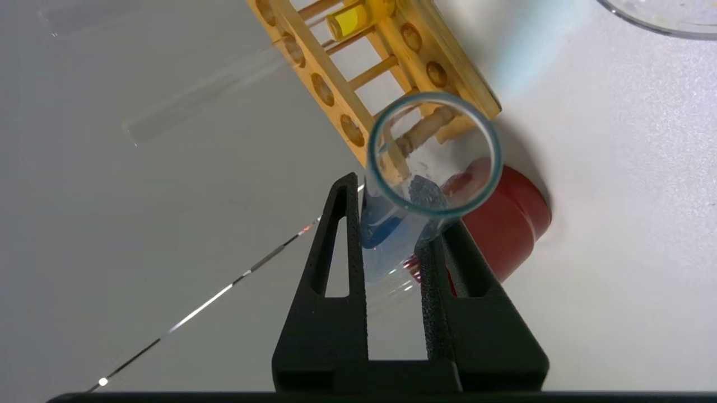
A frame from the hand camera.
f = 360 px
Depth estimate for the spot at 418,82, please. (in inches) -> 10.3in
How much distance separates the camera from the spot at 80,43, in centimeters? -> 37.1cm
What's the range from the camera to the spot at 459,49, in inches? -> 9.0in
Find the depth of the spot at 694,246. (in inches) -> 7.4in
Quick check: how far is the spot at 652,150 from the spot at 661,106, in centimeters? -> 2.4cm
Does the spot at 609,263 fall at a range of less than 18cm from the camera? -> Nope
